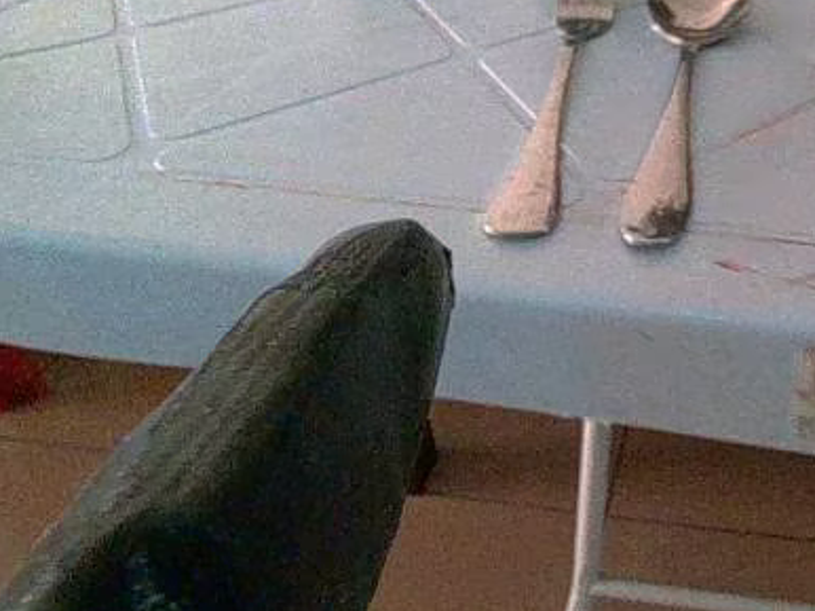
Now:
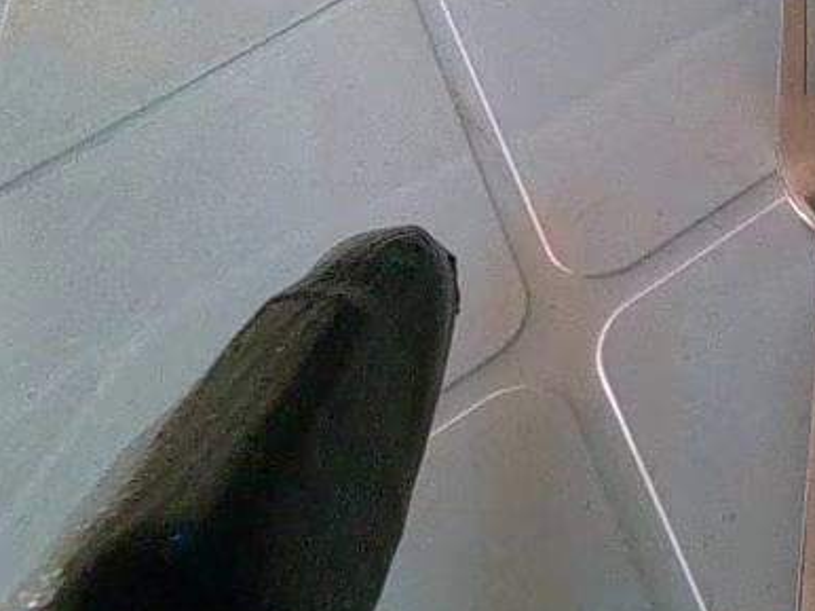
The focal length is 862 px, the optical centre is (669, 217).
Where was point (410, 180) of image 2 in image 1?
[396, 24]
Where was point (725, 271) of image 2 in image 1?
[531, 45]
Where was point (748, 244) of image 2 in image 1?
[541, 40]
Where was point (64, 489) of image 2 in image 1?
[251, 83]
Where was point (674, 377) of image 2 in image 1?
[510, 64]
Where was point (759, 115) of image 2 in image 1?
[548, 15]
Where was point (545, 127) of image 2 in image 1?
[458, 15]
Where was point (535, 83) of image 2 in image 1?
[452, 5]
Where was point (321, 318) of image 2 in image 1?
on the gripper
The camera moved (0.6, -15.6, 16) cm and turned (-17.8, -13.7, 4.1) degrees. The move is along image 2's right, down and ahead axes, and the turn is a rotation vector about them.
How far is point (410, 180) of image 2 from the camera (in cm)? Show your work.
In image 1: (396, 24)
Lens distortion: small
With the camera's turn undone = (396, 24) rotated by (17.8, 13.7, -4.1) degrees = (569, -256)
Disparity in y = -256 − 180 = -436 px
Pixels from centre = -256 − 217 = -473 px
Depth = (focal length × move down − pixels from centre × move ahead) / disparity = (862 × (-15.6) − (-473) × 16) / (-436) = (-13447.2 − (-7568)) / (-436) = -5879.2 / (-436) = 13.5 cm
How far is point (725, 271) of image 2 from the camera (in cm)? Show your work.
In image 1: (531, 45)
Lens distortion: small
With the camera's turn undone = (531, 45) rotated by (17.8, 13.7, -4.1) degrees = (712, -255)
Disparity in y = -255 − 271 = -526 px
Pixels from centre = -255 − 217 = -472 px
Depth = (focal length × move down − pixels from centre × move ahead) / disparity = (862 × (-15.6) − (-472) × 16) / (-526) = (-13447.2 − (-7552)) / (-526) = -5895.2 / (-526) = 11.2 cm
